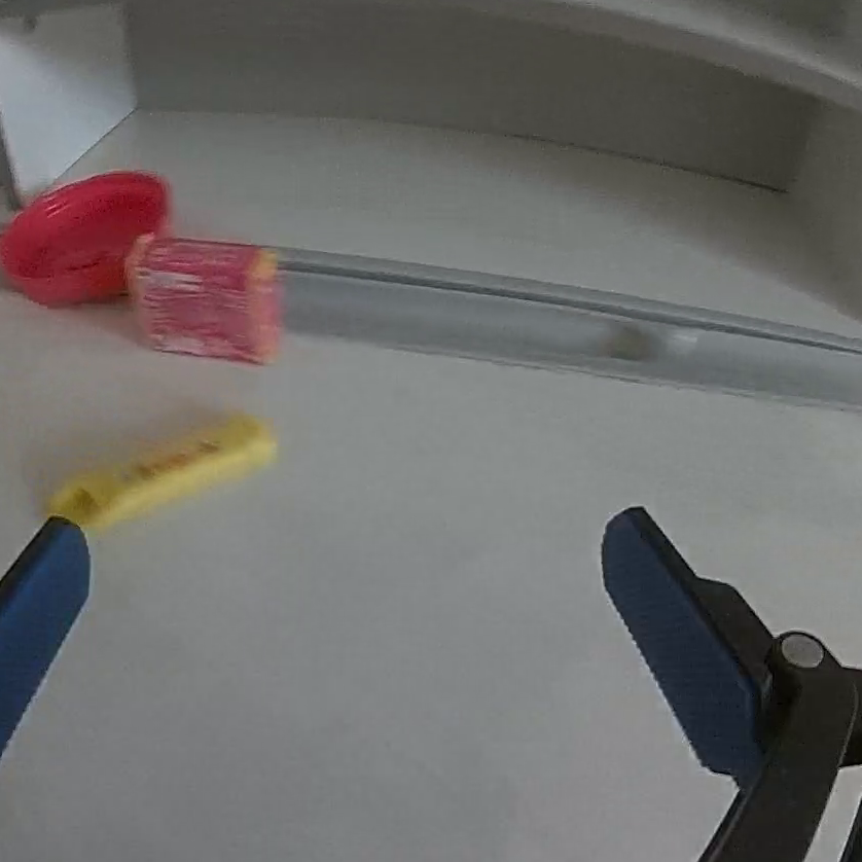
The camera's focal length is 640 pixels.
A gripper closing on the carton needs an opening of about 5.7 centimetres.
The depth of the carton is 22.1 centimetres.
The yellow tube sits 19.2 centimetres from the camera.
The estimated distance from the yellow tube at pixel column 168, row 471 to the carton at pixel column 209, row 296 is 6.4 centimetres.
